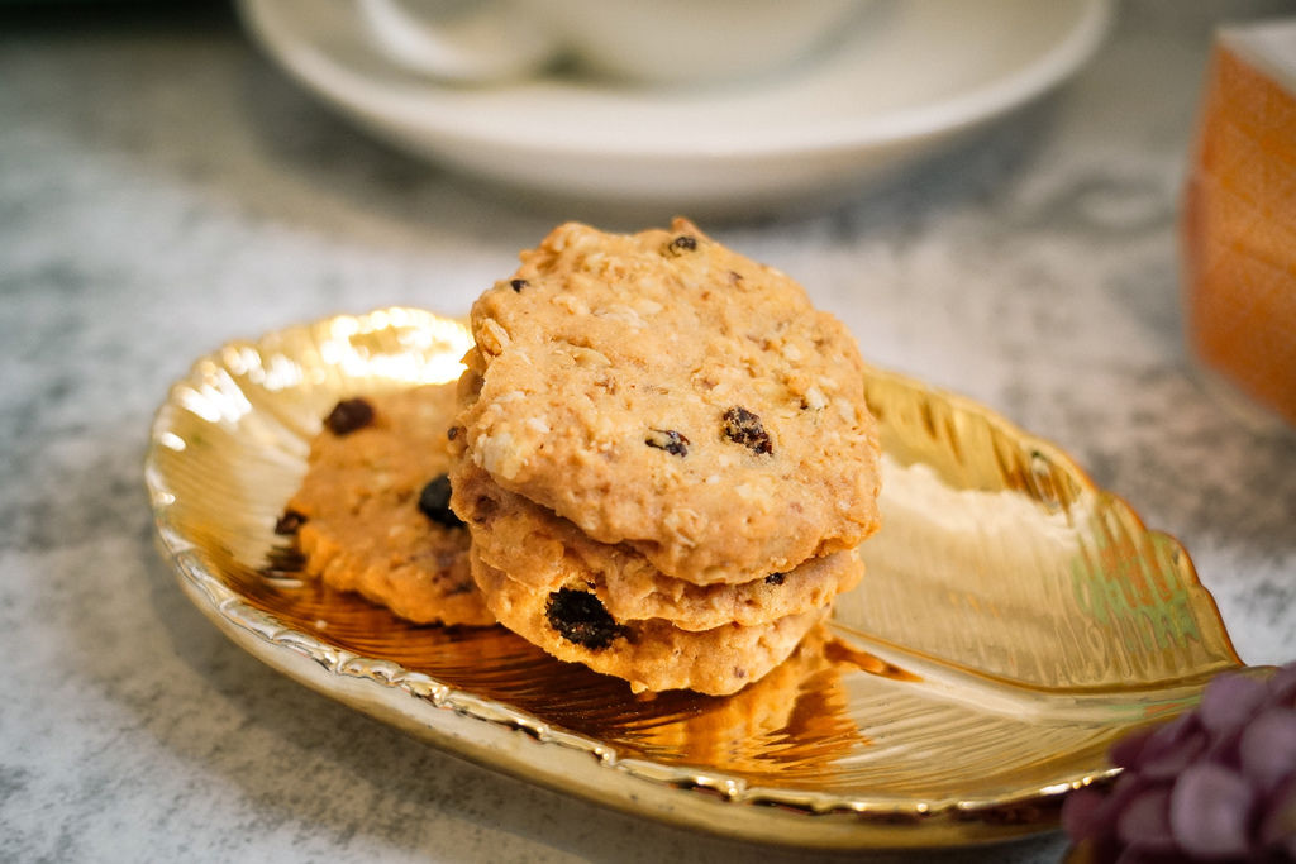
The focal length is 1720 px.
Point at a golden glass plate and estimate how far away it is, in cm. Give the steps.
Pixel: (792, 752)
Edges: (162, 526), (1196, 697)
Size in the image = √((1196 - 162)² + (697 - 526)²) = 1048 px
Real size ≈ 16.1 cm
Distance = focal length · real size / size in the image = 1720 · 16.1 / 1048 = 26.4 cm
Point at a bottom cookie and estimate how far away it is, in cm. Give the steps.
Pixel: (641, 639)
Edges: (487, 605), (780, 662)
Size in the image = √((780 - 487)² + (662 - 605)²) = 298 px
Real size ≈ 4.4 cm
Distance = focal length · real size / size in the image = 1720 · 4.4 / 298 = 25.4 cm
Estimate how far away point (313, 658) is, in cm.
24.8
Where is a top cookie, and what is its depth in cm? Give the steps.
Pixel: (673, 401)
Edges: (476, 309), (876, 506)
Size in the image = √((876 - 476)² + (506 - 309)²) = 446 px
Real size ≈ 6.5 cm
Distance = focal length · real size / size in the image = 1720 · 6.5 / 446 = 25.1 cm
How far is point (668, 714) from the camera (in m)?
0.255
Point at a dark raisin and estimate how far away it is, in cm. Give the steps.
Pixel: (581, 617)
Edges: (549, 598), (613, 639)
Size in the image = √((613 - 549)² + (639 - 598)²) = 76 px
Real size ≈ 1.1 cm
Distance = focal length · real size / size in the image = 1720 · 1.1 / 76 = 24.9 cm
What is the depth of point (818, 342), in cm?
27.0
